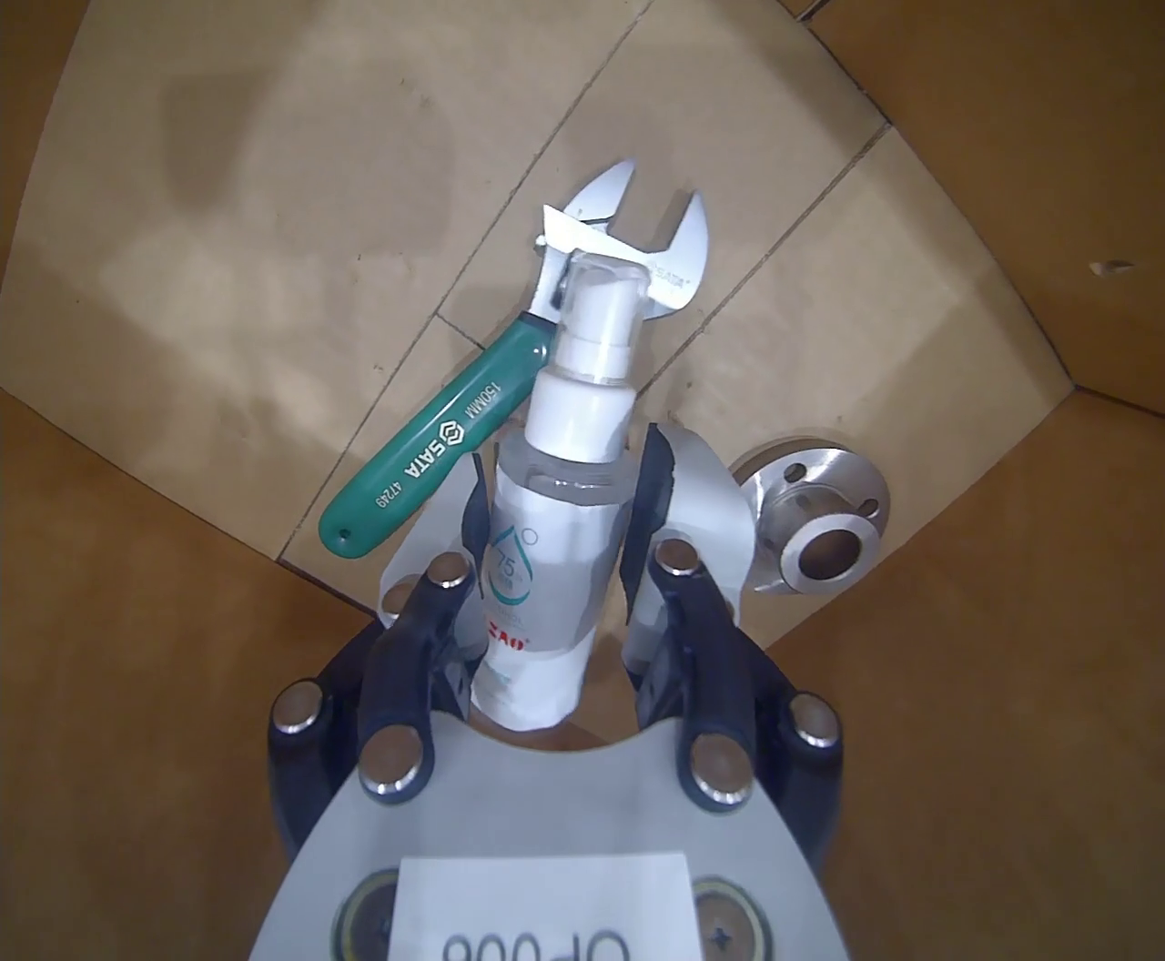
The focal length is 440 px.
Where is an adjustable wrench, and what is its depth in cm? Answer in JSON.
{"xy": [487, 391], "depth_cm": 12.5}
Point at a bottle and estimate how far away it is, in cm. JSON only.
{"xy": [548, 585], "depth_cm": 10.9}
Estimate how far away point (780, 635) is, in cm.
17.0
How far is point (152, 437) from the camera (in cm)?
13.7
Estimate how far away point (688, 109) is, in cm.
9.9
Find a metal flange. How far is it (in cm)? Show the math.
Position in the image: (819, 501)
Edge pixels: (804, 437), (826, 593)
Apparent size = sqrt((826 - 804)^2 + (593 - 437)^2) = 158 px
Real size: about 4.9 cm
Distance from the camera = focal length * real size / apparent size = 440 * 4.9 / 158 = 13.6 cm
